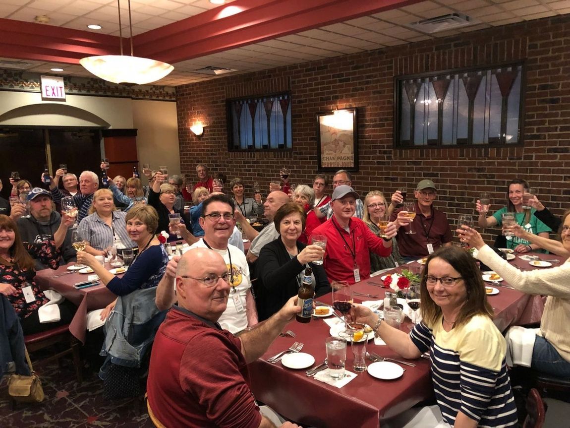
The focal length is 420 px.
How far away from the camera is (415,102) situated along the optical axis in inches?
241

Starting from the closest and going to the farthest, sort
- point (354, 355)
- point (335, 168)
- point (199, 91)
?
point (354, 355)
point (335, 168)
point (199, 91)

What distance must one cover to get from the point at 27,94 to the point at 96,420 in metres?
6.60

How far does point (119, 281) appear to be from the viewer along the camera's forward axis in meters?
2.76

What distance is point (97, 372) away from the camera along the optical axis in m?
3.54

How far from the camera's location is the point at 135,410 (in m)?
3.01

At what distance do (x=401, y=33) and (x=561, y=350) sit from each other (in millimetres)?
4389

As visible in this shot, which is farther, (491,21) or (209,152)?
(209,152)

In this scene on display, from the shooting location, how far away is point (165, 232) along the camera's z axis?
483 cm

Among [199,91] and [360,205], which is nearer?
[360,205]

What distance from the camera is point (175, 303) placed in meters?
2.97

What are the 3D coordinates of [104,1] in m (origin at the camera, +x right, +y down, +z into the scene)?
(-2.00, -2.36, 4.70)

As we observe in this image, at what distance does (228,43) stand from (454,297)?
478 centimetres

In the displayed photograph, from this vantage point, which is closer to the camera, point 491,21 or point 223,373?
point 223,373

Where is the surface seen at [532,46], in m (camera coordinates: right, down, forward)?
(2.93, -1.98, 5.00)

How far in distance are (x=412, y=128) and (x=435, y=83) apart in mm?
681

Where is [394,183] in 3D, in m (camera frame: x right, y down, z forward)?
(1.67, -0.46, 6.41)

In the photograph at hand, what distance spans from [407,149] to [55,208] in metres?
5.35

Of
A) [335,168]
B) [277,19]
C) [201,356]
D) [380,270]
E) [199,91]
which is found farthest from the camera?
[199,91]

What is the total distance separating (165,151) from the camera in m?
9.73

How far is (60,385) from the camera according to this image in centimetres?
336

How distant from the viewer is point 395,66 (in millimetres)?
6164

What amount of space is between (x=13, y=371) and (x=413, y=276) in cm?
282
